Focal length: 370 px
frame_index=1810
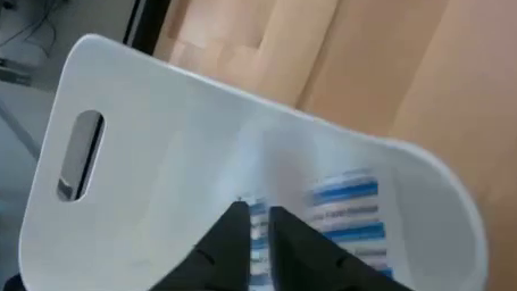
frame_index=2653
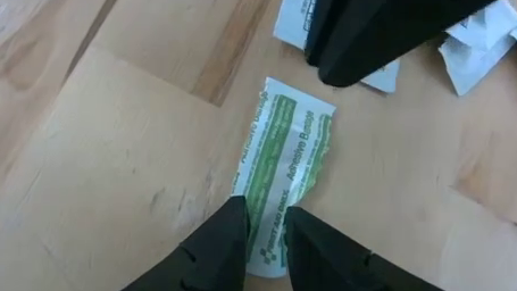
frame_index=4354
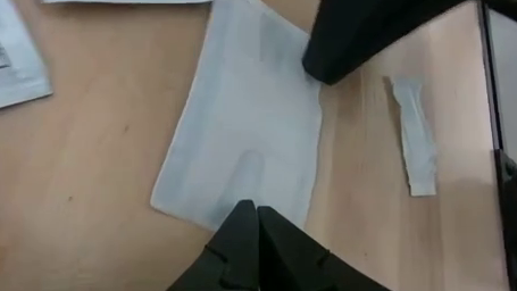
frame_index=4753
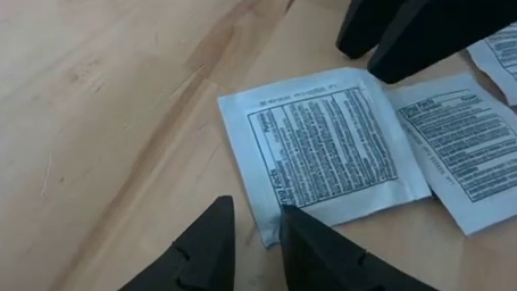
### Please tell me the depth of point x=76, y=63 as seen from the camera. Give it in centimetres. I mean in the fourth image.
12.8

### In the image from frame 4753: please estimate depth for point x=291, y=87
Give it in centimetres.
13.0

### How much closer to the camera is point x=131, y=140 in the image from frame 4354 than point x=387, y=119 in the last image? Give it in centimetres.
2.1

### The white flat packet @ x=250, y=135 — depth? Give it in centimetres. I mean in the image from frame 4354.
13.8

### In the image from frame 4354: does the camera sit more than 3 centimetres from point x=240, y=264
yes

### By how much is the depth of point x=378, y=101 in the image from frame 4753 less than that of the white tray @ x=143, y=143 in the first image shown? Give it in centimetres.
8.8

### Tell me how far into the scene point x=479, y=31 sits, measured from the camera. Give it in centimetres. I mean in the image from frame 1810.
15.3

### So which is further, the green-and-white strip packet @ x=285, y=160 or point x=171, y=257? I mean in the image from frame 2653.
green-and-white strip packet @ x=285, y=160

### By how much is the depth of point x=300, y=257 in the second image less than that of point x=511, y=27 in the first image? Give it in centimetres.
5.8

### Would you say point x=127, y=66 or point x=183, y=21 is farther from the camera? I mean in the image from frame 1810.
point x=183, y=21

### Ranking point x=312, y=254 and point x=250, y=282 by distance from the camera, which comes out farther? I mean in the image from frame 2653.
point x=250, y=282

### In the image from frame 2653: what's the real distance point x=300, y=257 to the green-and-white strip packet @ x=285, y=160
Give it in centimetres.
3.4

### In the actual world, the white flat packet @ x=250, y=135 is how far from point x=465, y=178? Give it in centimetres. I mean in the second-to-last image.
15.8

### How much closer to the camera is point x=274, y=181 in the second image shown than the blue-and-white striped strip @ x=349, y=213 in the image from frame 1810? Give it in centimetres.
5.5

